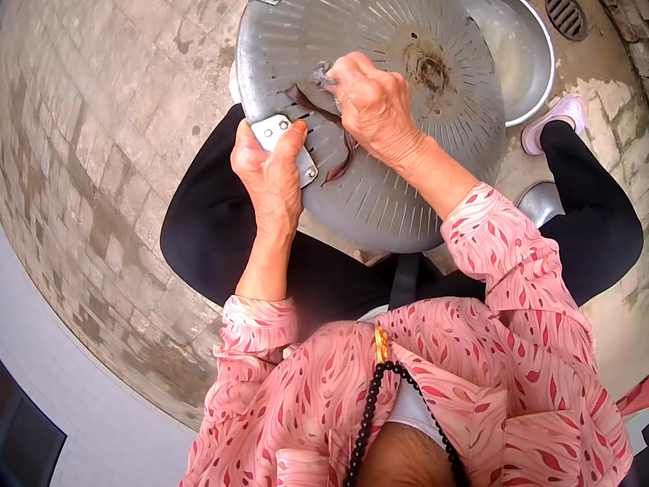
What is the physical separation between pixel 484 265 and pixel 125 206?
3.411 ft

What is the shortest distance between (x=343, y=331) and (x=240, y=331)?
11.3 centimetres

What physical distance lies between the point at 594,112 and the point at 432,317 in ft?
2.50

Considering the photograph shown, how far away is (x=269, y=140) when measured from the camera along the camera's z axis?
24.3cm

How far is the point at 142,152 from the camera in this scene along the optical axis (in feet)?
2.23

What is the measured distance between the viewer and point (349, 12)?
9.58 inches

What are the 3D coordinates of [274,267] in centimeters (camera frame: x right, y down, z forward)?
(-5.0, 2.4, 27.2)

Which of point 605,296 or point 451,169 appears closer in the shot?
point 451,169

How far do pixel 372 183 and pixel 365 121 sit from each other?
8.8cm

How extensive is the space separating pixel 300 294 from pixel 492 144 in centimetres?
41.7

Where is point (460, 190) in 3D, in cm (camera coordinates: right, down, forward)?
(12.7, -5.0, 23.5)

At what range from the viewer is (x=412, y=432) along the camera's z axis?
0.534 ft

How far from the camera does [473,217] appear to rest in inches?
9.25

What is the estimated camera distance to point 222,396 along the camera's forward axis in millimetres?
234

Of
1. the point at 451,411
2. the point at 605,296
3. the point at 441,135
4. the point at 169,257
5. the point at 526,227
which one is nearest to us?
the point at 451,411

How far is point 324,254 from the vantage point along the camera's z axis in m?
0.42

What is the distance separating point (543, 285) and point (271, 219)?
25.4 centimetres

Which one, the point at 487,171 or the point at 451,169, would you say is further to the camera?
the point at 487,171

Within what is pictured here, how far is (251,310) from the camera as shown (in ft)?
0.92

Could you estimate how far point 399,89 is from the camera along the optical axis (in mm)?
218

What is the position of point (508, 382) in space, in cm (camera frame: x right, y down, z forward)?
(13.7, 10.9, 15.9)

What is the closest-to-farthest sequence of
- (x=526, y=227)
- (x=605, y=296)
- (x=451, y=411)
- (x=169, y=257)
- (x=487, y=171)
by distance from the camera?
(x=451, y=411)
(x=526, y=227)
(x=169, y=257)
(x=487, y=171)
(x=605, y=296)

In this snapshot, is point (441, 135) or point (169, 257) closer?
point (169, 257)
